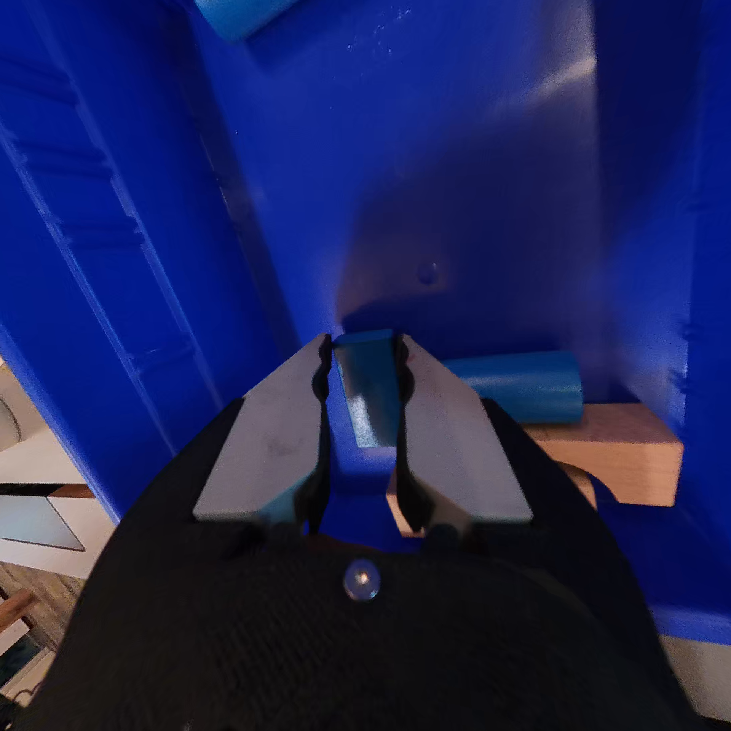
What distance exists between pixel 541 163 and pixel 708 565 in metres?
0.168

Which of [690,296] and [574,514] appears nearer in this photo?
[574,514]

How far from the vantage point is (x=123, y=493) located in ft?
0.350

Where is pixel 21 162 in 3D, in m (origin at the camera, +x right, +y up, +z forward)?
(-0.103, 0.061, 0.092)

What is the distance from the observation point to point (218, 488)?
6.8cm

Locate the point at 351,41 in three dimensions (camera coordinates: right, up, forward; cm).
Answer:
(-0.5, 12.4, 11.7)

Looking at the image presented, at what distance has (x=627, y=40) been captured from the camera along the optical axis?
97mm

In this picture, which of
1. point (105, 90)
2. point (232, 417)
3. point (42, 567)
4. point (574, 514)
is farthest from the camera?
point (42, 567)

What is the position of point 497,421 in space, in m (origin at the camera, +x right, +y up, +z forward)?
(0.037, -0.016, 0.086)

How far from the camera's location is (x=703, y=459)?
0.401ft

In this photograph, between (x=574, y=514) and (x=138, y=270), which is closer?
(x=574, y=514)

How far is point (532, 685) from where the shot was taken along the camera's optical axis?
0.040 meters

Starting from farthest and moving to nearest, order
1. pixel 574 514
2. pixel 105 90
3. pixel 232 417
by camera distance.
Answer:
pixel 105 90 > pixel 232 417 > pixel 574 514

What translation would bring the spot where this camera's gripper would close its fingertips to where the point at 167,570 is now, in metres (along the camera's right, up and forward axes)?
(-0.034, -0.050, -0.099)

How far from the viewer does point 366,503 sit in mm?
198

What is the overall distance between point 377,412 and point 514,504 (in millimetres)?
89

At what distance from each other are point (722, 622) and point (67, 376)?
0.235 metres

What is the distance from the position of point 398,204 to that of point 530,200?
0.170ft

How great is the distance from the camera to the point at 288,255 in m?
0.158

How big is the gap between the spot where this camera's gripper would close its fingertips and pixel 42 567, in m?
0.707

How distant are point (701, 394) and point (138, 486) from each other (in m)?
0.213

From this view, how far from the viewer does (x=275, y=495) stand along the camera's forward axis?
0.217 ft

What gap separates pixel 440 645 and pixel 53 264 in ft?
0.463

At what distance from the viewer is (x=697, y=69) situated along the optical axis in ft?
0.306

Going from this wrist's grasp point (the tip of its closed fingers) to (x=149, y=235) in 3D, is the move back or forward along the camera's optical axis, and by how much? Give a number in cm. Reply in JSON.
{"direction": "back", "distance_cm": 3.1}

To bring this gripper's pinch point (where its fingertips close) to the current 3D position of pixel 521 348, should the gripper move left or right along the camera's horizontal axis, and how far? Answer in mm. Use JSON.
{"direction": "right", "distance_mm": 72}

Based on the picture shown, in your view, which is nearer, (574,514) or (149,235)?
(574,514)
